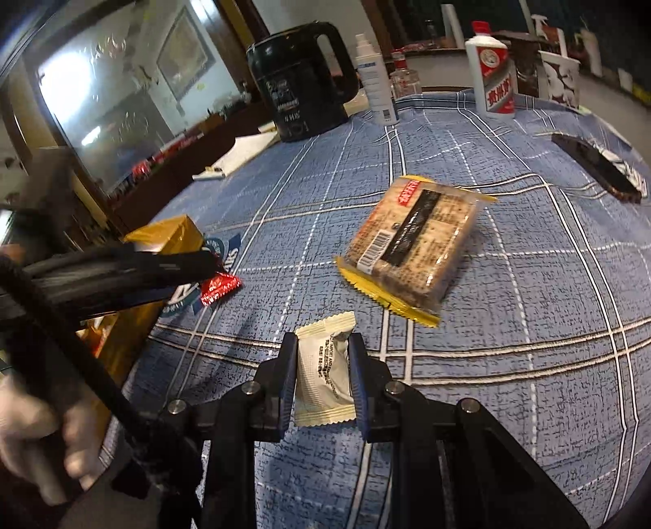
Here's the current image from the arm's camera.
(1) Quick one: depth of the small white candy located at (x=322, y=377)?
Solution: Approx. 11cm.
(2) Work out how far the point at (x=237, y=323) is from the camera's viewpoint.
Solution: Approx. 18cm.
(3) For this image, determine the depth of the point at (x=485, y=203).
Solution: Approx. 13cm.
